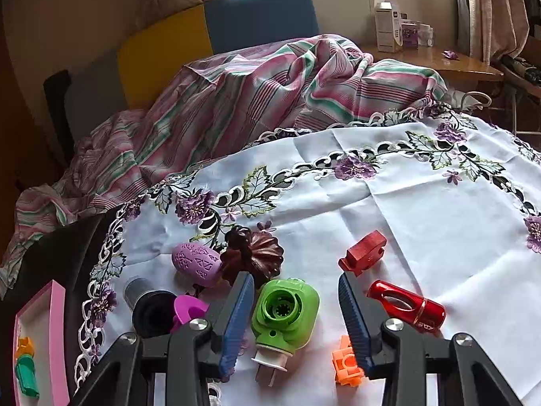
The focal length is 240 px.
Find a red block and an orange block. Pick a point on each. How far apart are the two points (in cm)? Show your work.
Red block: pixel (363, 253), depth ≈ 21.5 cm
Orange block: pixel (345, 365), depth ≈ 12.7 cm
Offset across the image ≈ 6.5 cm
Depth offset = 21.5 - 12.7 = 8.8 cm
Straight-line distance = √(offset across the image² + depth offset²) = √(6.5² + 8.8²) = 10.9 cm
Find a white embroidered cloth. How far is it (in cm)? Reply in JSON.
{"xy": [439, 204], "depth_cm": 26.8}
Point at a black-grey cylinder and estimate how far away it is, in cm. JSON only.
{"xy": [149, 305], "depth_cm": 18.9}
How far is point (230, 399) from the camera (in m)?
0.162
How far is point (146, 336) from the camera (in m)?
0.184
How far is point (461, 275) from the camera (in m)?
0.202
